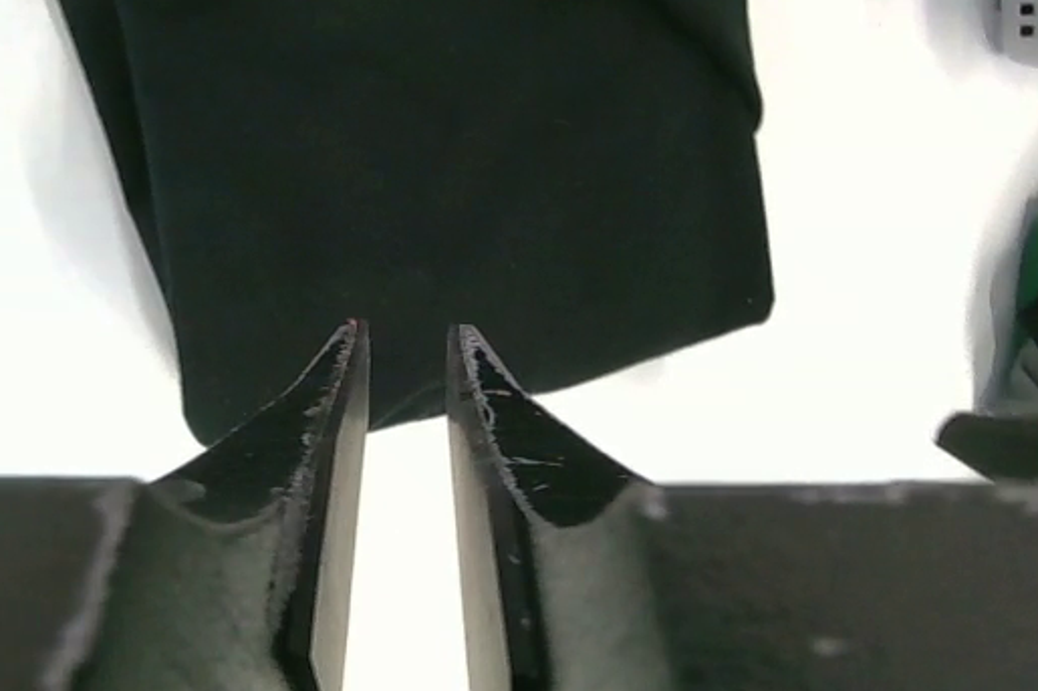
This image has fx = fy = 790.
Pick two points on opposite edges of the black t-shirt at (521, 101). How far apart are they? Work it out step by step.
Real size ~ 22.0 cm
Opposite edges: (97, 101), (758, 101)
Size in pixels = 758 - 97 = 661 px
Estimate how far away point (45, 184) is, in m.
0.23
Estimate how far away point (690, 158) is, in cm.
26.5
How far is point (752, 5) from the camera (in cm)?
33.9
